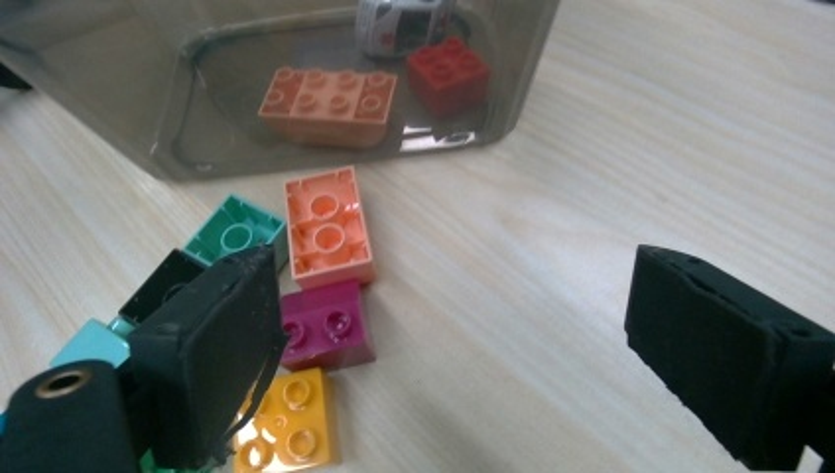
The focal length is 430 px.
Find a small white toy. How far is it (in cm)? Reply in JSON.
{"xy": [402, 26], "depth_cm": 21.7}
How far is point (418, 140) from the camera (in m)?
0.213
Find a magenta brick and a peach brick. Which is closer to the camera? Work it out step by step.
Magenta brick: pixel (327, 326), depth ≈ 14.7 cm
Peach brick: pixel (327, 103), depth ≈ 20.5 cm
Depths: 14.7 < 20.5
Closer to the camera: magenta brick
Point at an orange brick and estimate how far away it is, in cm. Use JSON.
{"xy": [327, 225], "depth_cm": 17.8}
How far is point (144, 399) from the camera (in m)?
0.059
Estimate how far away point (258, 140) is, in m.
0.217
